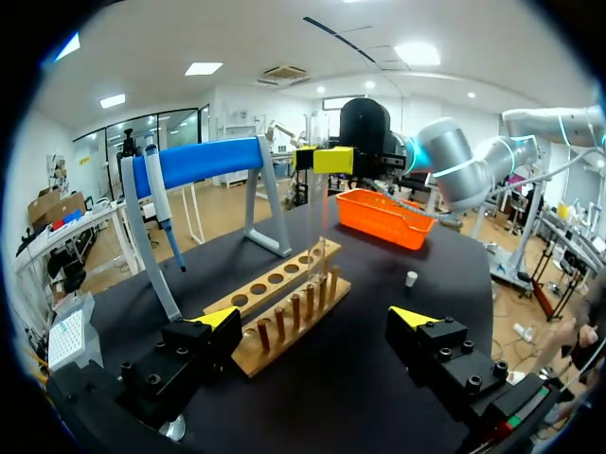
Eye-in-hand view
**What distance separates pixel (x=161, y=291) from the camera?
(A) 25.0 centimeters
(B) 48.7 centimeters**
A

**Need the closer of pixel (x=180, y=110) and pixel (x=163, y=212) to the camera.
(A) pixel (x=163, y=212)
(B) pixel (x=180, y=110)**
A

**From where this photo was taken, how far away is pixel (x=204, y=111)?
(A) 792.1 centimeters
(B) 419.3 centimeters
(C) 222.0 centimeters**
B

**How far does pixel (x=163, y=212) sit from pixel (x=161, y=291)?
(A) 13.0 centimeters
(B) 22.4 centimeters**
A

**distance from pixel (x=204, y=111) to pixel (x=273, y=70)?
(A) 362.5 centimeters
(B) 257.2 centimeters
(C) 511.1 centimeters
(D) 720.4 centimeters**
B

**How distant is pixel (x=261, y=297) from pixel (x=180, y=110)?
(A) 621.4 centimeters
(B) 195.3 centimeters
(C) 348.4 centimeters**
A

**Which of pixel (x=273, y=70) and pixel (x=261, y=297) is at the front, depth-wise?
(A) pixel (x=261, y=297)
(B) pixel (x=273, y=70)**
A

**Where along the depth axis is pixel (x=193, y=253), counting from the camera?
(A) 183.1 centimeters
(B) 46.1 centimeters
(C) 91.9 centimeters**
B

